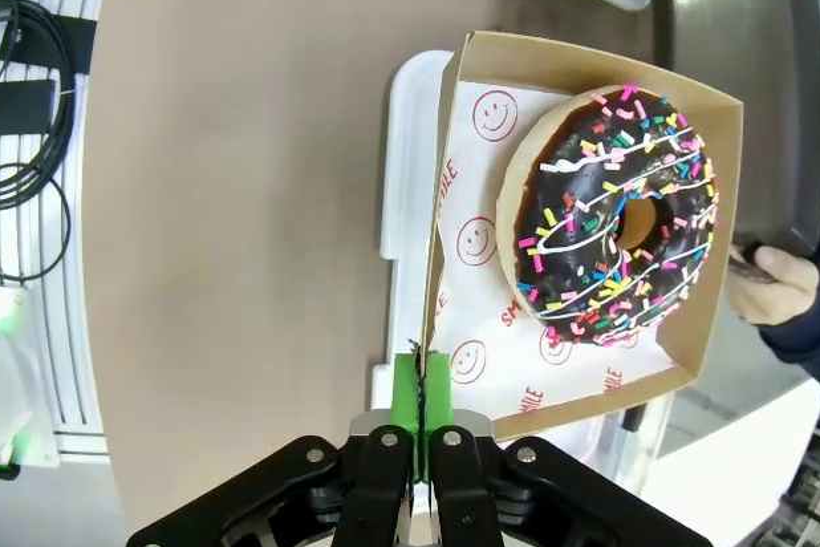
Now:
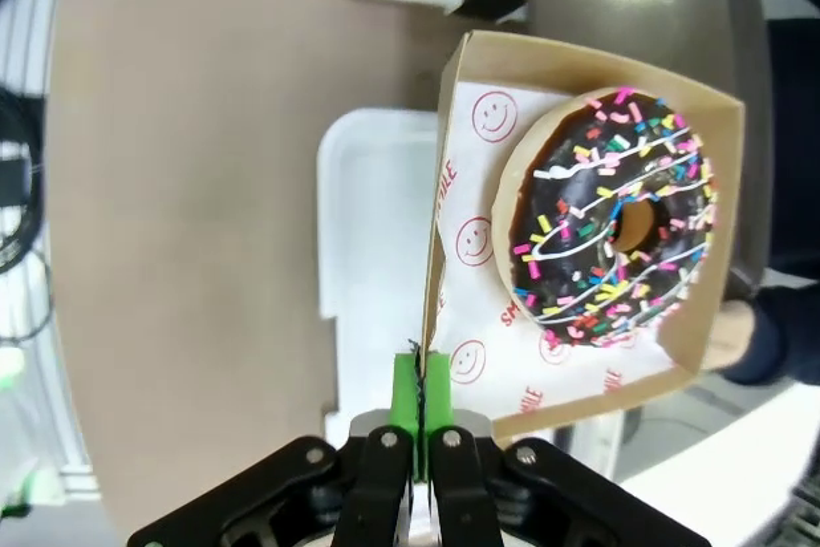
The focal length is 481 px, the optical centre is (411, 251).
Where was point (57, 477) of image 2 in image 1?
[52, 435]
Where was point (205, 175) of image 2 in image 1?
[270, 100]
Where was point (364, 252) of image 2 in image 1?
[427, 198]
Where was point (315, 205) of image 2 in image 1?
[382, 143]
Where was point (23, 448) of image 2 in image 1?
[18, 401]
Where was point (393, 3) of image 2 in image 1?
out of view
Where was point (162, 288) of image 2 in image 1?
[210, 218]
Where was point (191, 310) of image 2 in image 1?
[240, 244]
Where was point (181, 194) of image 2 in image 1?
[242, 117]
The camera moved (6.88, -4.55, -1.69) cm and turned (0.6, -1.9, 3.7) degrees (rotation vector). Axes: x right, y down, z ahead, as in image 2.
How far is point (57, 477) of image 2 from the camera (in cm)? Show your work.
Match in image 1: (52, 435)
Lens distortion: too large to triangulate
Depth ≈ 48.0 cm
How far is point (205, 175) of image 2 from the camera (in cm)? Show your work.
Match in image 1: (270, 100)
Lens distortion: too large to triangulate
Depth ≈ 38.5 cm
